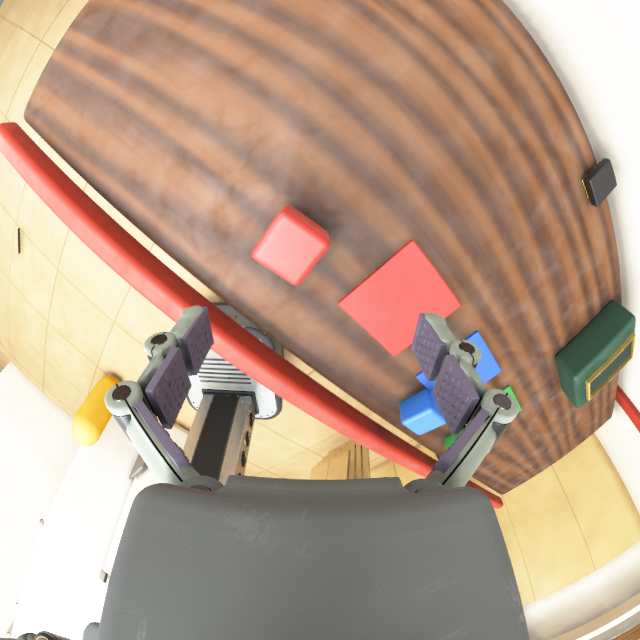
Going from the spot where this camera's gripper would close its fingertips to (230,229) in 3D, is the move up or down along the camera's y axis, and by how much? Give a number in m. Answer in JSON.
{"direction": "up", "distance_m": 0.089}

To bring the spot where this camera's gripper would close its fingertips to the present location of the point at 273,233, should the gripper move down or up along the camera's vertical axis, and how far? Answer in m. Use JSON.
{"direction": "up", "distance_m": 0.072}

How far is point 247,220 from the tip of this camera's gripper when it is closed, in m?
0.154

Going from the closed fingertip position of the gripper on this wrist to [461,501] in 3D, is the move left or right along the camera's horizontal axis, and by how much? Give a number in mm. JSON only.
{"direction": "right", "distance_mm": 31}

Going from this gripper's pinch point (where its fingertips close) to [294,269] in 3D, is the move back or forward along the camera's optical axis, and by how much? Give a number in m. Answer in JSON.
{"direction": "forward", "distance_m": 0.087}

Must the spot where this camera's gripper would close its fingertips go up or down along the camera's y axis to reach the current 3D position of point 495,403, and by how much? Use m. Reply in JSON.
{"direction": "down", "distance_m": 0.025}

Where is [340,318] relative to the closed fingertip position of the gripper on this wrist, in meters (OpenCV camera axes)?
(0.025, -0.005, 0.159)

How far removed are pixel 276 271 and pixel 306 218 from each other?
0.053 metres

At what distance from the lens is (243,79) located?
171mm

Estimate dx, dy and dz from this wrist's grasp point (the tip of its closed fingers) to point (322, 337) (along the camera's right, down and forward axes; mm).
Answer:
(6, 16, 172)

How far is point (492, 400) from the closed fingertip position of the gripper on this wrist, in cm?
8.9

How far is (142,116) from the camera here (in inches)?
7.01

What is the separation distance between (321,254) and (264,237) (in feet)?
0.158

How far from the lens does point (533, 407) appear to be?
40.8 centimetres

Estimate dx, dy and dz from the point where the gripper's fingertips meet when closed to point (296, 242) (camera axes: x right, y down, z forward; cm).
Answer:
(-1.5, -6.5, 7.5)

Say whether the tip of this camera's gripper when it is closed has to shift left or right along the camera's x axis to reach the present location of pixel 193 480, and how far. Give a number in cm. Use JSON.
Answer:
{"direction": "left", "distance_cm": 2.8}

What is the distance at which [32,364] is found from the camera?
1329 millimetres

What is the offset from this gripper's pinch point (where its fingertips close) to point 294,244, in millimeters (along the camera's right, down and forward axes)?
(-17, -64, 76)

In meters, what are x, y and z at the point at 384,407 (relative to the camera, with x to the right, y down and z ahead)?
(0.092, 0.125, 0.377)

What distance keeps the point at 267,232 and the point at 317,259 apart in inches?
1.82
